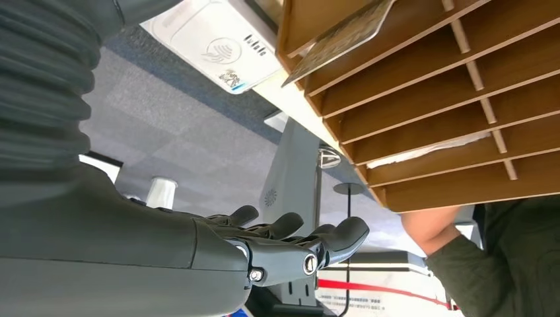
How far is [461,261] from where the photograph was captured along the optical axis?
0.650 meters

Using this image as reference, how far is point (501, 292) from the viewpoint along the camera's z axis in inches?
24.33

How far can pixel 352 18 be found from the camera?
0.171 meters

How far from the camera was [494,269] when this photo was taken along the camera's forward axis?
2.096 feet

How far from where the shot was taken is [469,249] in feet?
2.157

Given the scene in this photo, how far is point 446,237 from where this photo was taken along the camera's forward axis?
2.160 ft

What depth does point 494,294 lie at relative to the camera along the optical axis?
61.9cm
